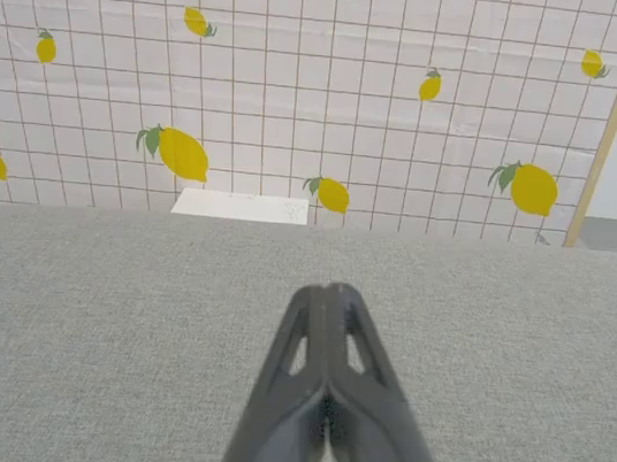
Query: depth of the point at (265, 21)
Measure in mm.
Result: 842 mm
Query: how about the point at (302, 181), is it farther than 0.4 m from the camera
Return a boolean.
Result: true
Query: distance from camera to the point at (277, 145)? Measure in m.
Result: 0.934 m
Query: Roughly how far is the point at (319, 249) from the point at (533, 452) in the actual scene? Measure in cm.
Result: 21.2 cm
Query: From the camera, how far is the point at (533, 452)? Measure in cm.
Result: 25.9 cm
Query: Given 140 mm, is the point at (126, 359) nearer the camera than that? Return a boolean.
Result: false
